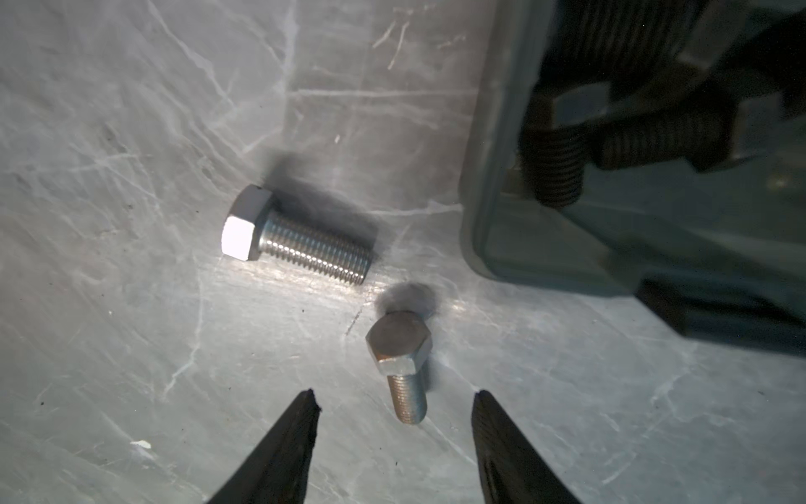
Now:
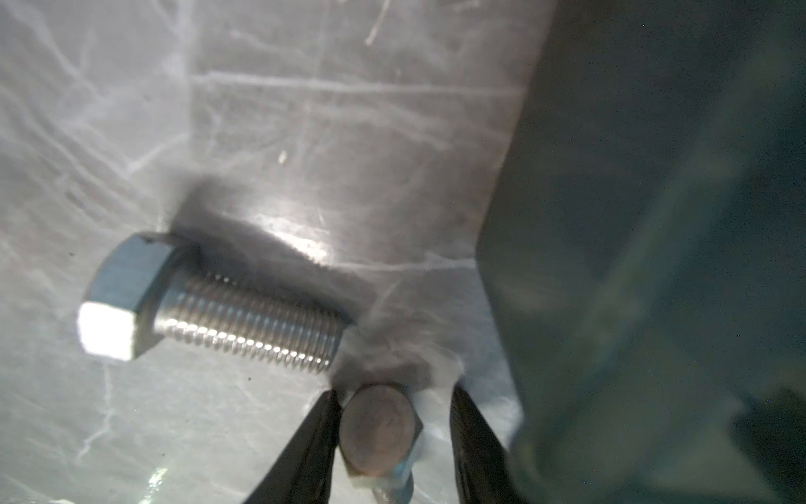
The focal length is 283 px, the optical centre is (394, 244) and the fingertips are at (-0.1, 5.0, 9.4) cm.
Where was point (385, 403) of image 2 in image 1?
[403, 321]
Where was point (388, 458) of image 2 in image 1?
[403, 349]
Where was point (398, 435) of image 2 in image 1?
[411, 336]
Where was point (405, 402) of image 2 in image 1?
[418, 320]
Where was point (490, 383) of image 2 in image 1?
[480, 309]
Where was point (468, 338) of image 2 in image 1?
[461, 269]
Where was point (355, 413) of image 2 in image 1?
[380, 324]
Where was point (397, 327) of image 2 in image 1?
[410, 261]
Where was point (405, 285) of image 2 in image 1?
[415, 226]
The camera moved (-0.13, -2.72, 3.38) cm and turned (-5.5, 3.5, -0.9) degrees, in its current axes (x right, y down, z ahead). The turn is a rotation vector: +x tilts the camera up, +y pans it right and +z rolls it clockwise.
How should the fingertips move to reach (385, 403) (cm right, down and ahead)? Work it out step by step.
Same point in image 1: (403, 321)
Lens distortion: small
Corrected for the turn = (403, 321) rotated by (5.5, -3.5, 0.9) degrees = (385, 292)
Disparity in y = 292 - 403 = -111 px
Pixels from centre = 292 - 244 = 48 px
Depth = (focal length × move down - pixels from centre × move ahead) / disparity = (283 × (-2.72) - 48 × 3.38) / (-111) = (-769.76 - 162.24) / (-111) = -932 / (-111) = 8.4 cm
Right of the camera ≈ -0.3 cm
Down from the camera ≈ 4.4 cm
Offset = (right, down, depth) - fingertips = (-0.3, 4.4, 8.4) - (-0.1, 5.0, 9.4) = (-0.2, -0.6, -1.0) cm
Would the fingertips close on that exact spot? maybe
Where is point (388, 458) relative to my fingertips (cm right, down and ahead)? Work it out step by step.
Same point in image 1: (403, 349)
Lens distortion: small
Corrected for the turn = (403, 349) rotated by (5.5, -3.5, 0.9) degrees = (384, 319)
Disparity in y = 319 - 458 = -139 px
Pixels from centre = 319 - 244 = 75 px
Depth = (focal length × move down - pixels from centre × move ahead) / disparity = (283 × (-2.72) - 75 × 3.38) / (-139) = (-769.76 - 253.5) / (-139) = -1023.26 / (-139) = 7.4 cm
Right of the camera ≈ -0.1 cm
Down from the camera ≈ 5.2 cm
Offset = (right, down, depth) - fingertips = (-0.1, 5.2, 7.4) - (-0.1, 5.0, 9.4) = (0.0, 0.2, -2.0) cm
Would the fingertips close on that exact spot? yes
